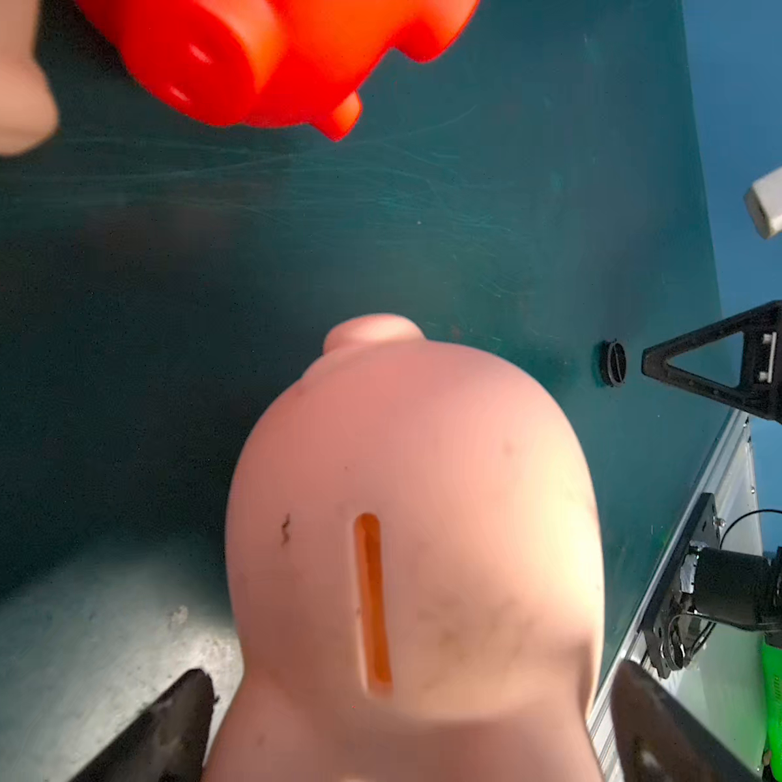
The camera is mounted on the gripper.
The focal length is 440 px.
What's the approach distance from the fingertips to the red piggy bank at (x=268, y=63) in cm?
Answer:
5.2 cm
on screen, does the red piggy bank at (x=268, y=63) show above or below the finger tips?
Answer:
Above
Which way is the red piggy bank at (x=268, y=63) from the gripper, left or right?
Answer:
Left
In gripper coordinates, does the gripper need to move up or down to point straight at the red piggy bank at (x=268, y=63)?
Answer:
Up
